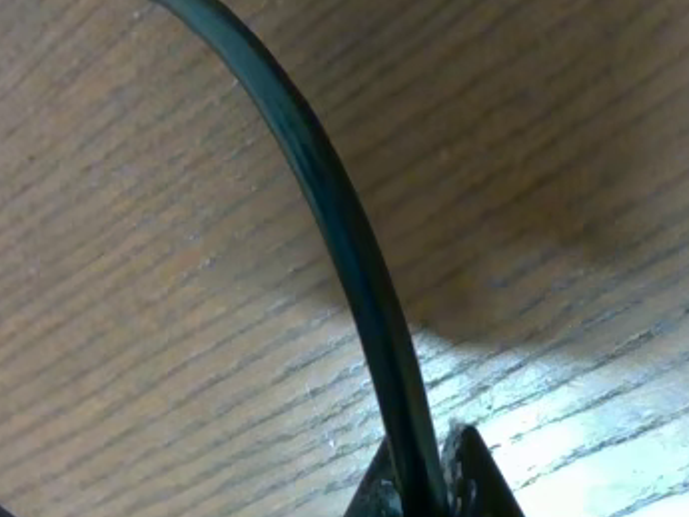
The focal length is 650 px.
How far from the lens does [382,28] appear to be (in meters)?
0.109

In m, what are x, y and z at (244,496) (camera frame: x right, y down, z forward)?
(-0.021, 0.050, 0.139)

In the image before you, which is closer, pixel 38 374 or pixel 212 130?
pixel 212 130

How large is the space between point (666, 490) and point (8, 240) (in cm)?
13.8

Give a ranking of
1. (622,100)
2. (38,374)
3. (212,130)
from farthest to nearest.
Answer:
(38,374), (212,130), (622,100)

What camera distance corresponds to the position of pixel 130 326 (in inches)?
5.38

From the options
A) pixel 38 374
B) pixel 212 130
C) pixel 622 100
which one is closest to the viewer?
pixel 622 100

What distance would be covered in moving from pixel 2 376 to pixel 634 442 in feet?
0.431

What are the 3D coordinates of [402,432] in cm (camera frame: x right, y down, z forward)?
(0.8, 2.3, 8.6)

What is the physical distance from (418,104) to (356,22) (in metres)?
0.017

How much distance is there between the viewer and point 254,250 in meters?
0.125

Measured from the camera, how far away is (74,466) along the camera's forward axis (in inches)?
5.87

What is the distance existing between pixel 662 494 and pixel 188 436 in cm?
9.4

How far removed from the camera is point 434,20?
0.107m

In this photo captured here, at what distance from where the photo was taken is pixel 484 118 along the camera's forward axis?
0.354ft

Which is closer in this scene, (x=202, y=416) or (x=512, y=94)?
(x=512, y=94)

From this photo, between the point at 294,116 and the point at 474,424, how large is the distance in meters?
0.065

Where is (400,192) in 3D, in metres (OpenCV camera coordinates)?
(0.010, -0.012, 0.115)

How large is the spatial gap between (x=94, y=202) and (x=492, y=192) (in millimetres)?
77

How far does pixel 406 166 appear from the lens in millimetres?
114

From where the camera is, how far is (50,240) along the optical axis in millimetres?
137

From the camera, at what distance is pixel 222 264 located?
5.03 inches

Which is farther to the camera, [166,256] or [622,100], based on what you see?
[166,256]
